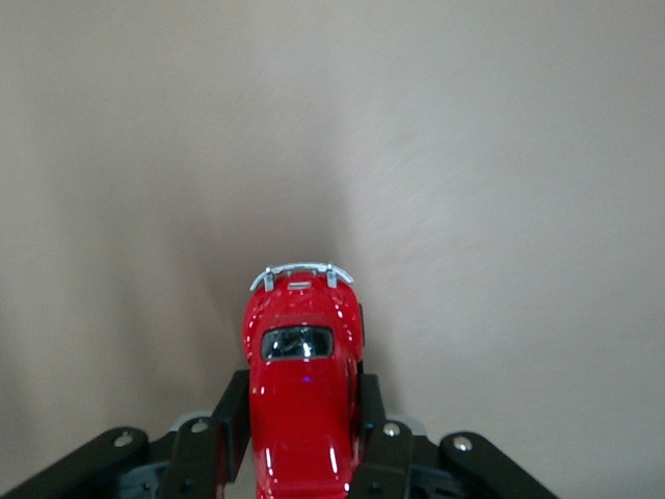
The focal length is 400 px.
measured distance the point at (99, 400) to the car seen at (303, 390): 11 cm.
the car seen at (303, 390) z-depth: 13 cm.
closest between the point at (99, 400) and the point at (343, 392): The point at (343, 392).
